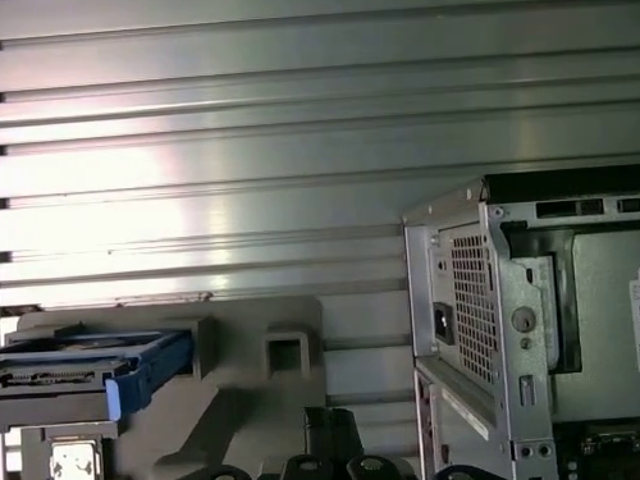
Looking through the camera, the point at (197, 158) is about 368 mm away.
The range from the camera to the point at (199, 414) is 353 mm.
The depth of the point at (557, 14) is 378 mm.
